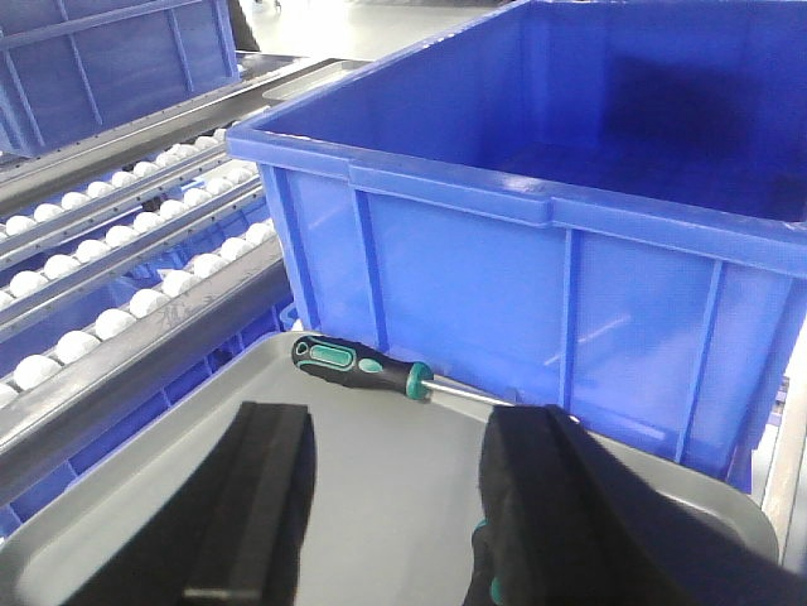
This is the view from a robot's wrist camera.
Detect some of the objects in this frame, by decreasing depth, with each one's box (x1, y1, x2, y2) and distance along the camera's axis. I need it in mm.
blue plastic bin: [0, 0, 238, 157], 959 mm
roller conveyor rail: [0, 53, 340, 215], 840 mm
roller conveyor rail: [0, 144, 228, 270], 713 mm
roller conveyor rail: [0, 177, 262, 343], 617 mm
green and black screwdriver: [291, 336, 513, 405], 423 mm
roller conveyor rail: [0, 237, 290, 502], 419 mm
blue plastic bin: [228, 1, 807, 484], 280 mm

